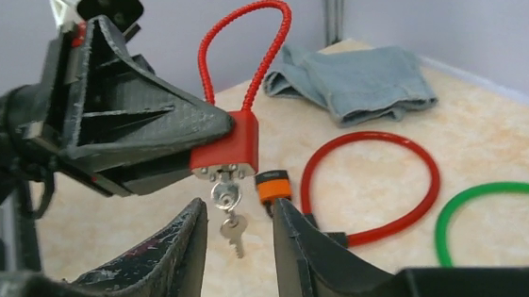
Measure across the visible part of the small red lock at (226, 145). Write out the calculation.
True size ≈ 2.8 cm
Edge pixels: (203, 145), (258, 145)
Size in pixels = 258 - 203 = 55 px
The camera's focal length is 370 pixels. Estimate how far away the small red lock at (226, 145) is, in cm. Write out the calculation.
Depth = focal length × true size / size in pixels = 370 × 2.8 / 55 = 18.8 cm
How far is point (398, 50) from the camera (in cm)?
69.4
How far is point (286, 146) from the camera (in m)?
0.567
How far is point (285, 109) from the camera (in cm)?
64.8
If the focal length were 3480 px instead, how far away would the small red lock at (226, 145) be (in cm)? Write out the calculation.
Depth = focal length × true size / size in pixels = 3480 × 2.8 / 55 = 177.2 cm
